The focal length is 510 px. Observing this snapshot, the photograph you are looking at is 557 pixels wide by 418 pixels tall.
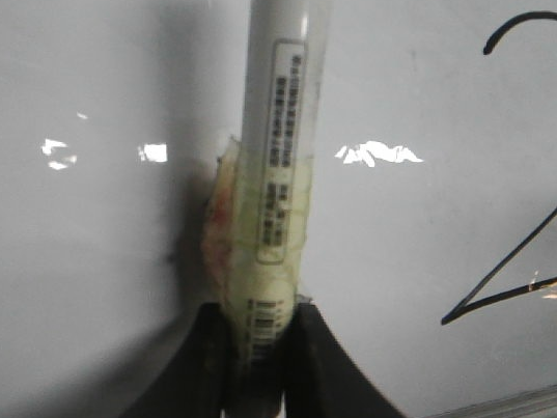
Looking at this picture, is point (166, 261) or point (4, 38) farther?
point (166, 261)

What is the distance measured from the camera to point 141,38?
0.350 ft

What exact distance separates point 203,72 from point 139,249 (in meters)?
0.043

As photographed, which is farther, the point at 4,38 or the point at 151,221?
the point at 151,221

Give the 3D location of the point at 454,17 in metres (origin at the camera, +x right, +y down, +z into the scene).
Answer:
(0.049, -0.053, 0.143)

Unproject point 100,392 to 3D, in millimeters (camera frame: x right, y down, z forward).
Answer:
(-42, 43, 121)

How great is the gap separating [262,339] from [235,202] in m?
0.026

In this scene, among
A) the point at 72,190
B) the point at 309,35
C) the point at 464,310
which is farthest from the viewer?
the point at 464,310

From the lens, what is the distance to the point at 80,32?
0.331 feet

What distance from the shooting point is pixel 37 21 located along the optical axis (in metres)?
0.098

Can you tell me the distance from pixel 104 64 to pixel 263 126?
1.69 inches

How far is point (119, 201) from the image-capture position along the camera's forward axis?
112 millimetres

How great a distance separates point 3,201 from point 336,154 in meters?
0.080

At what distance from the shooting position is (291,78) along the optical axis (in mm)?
80

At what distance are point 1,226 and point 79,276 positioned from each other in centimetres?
1.9

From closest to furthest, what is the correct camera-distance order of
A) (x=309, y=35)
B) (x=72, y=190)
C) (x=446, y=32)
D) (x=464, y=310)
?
(x=309, y=35)
(x=72, y=190)
(x=446, y=32)
(x=464, y=310)

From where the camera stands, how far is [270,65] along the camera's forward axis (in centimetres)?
7.9

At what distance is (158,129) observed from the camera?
112 millimetres

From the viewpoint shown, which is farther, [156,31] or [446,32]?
[446,32]

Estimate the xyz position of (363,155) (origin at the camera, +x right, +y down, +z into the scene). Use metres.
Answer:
(0.023, -0.015, 0.140)

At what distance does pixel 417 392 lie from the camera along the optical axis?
0.170m

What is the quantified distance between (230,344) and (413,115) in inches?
3.32

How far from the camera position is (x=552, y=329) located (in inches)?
7.68
